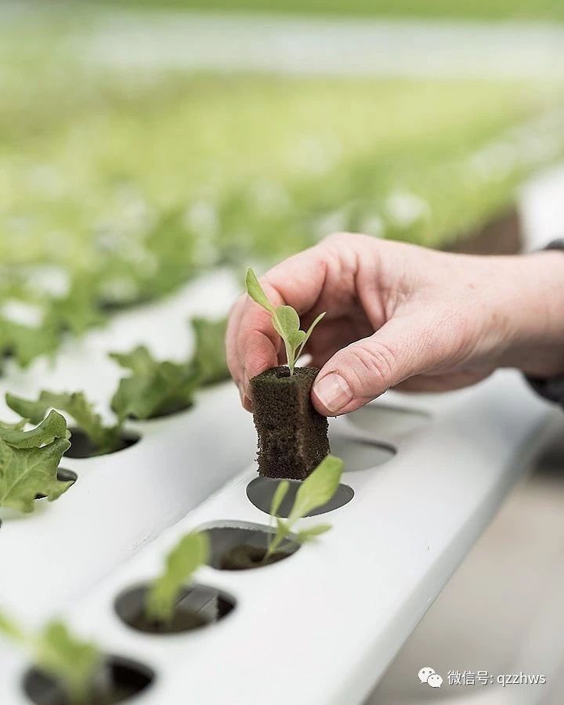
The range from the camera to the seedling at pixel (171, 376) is 66.8 cm.
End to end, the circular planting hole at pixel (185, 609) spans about 4.2 cm.
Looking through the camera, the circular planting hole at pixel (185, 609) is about 50.0 cm away.
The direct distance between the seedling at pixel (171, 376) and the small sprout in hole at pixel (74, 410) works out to 6.3 cm.
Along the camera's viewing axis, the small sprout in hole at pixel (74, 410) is 62.1 cm out.
